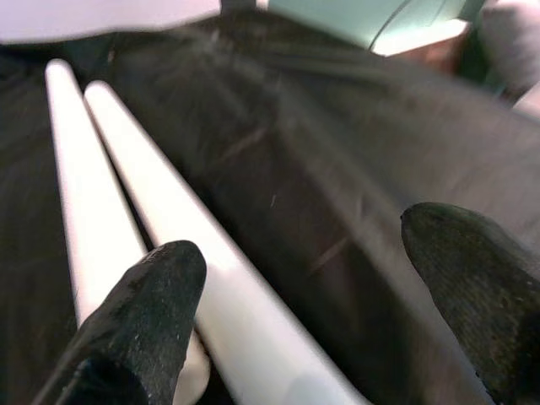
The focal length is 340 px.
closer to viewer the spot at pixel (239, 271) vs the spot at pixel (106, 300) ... spot at pixel (106, 300)
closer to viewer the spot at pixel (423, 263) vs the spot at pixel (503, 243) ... spot at pixel (503, 243)
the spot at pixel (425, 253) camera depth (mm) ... 90
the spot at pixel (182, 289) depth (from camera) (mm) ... 84
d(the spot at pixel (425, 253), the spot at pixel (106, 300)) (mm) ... 77
